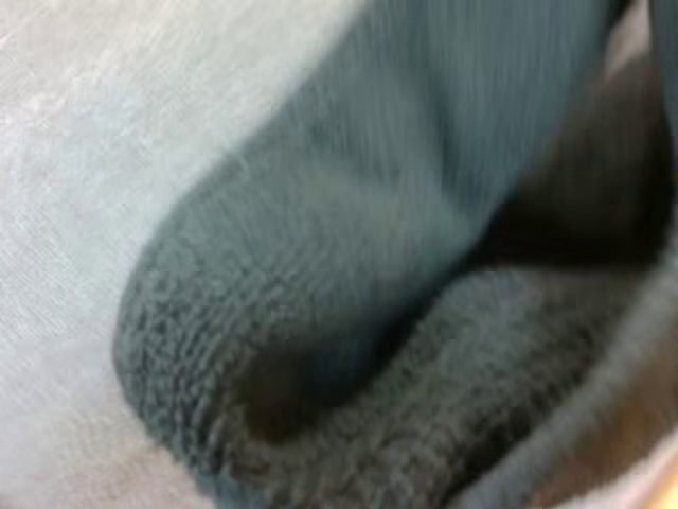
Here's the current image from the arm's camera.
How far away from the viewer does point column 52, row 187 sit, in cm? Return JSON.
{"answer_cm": 32.0}
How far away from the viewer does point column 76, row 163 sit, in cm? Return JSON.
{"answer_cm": 32.9}
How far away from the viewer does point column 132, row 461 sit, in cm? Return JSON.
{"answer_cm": 30.3}
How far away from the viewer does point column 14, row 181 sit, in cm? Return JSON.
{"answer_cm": 31.8}
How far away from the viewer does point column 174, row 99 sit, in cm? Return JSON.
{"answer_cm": 33.5}
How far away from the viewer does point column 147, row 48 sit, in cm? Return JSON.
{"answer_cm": 34.2}
